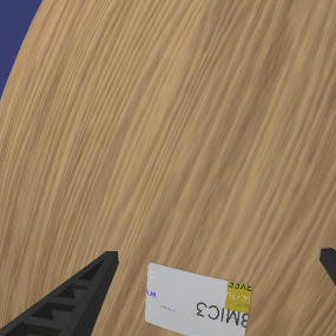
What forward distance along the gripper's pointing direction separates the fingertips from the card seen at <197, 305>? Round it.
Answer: 0.08 metres ahead.
